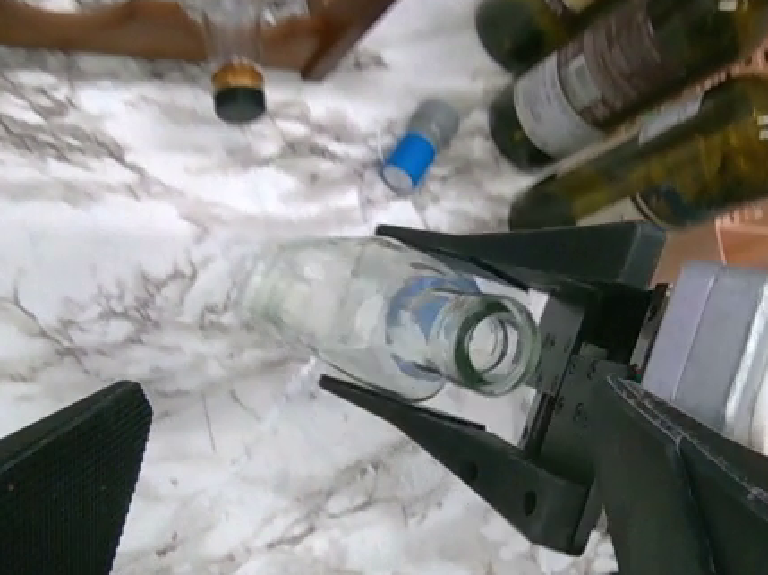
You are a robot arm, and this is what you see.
Compared with the jaws, the white label at x=557, y=131 is further to the right in the image.
The white label at x=557, y=131 is placed, relative to the dark green bottle at x=690, y=20, to the left in this shot.
